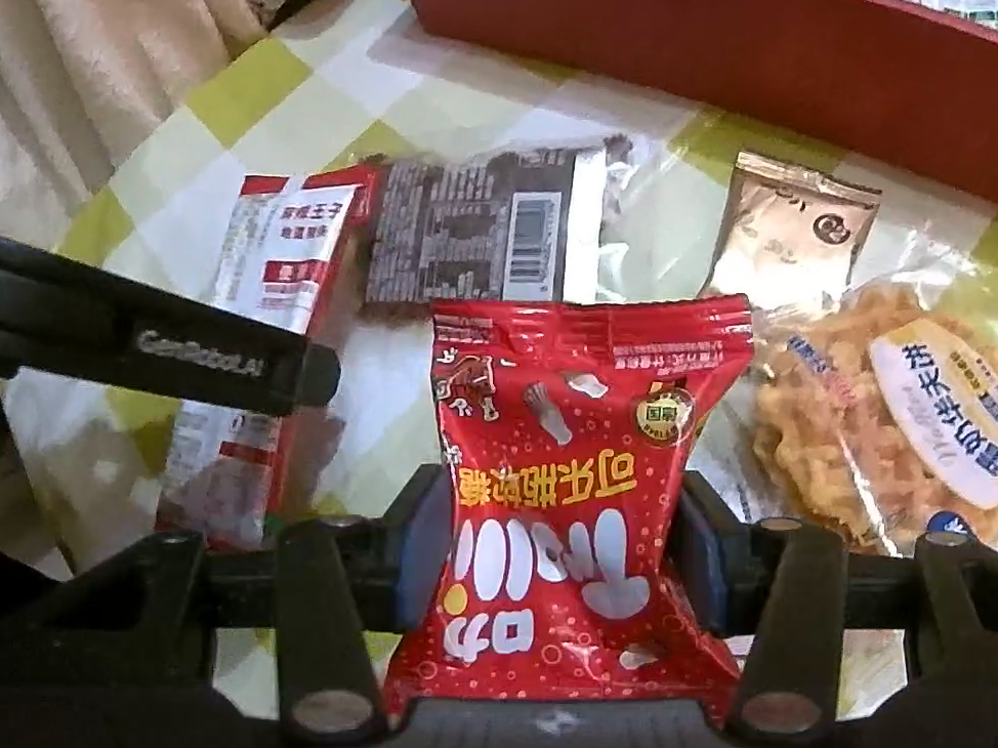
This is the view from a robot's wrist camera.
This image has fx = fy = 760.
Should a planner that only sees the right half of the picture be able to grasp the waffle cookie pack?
yes
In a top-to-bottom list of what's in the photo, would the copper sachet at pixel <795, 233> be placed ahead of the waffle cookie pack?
yes
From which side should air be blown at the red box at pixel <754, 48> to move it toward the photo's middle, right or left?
right
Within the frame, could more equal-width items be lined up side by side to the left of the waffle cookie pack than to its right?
yes
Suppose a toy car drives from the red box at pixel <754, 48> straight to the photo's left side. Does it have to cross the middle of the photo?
yes
